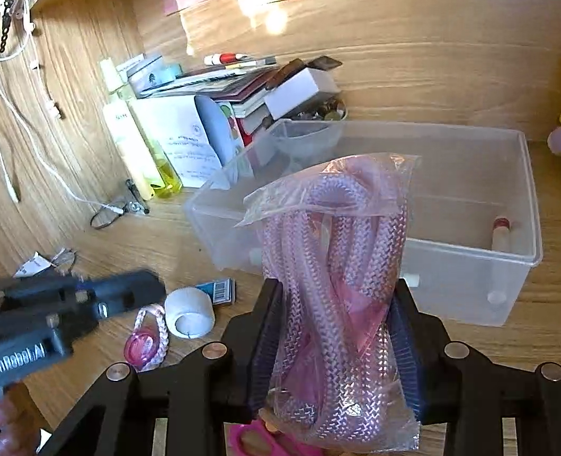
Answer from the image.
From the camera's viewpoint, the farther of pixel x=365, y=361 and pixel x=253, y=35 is pixel x=253, y=35.
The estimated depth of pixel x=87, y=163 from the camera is 18 inches.
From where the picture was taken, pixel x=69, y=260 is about 16 inches away.
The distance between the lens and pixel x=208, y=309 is 10 inches.
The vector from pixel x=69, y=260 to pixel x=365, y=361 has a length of 18 inches.
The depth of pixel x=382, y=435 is 4 inches.
